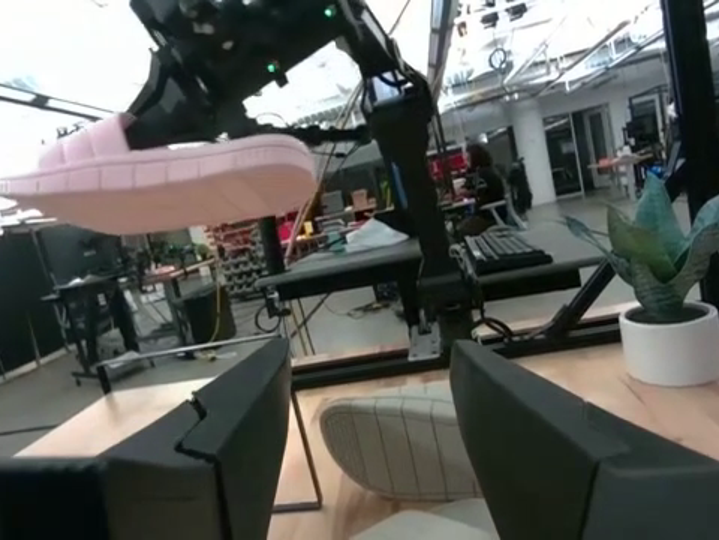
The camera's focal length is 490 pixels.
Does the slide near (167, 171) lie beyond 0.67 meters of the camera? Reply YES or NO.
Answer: NO
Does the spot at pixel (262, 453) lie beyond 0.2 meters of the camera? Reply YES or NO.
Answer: NO
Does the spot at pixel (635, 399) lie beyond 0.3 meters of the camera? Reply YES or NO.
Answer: YES
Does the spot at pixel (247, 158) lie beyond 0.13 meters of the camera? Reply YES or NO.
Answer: YES
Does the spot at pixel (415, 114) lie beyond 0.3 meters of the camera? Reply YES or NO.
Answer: YES
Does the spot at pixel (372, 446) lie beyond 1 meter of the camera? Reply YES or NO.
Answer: NO
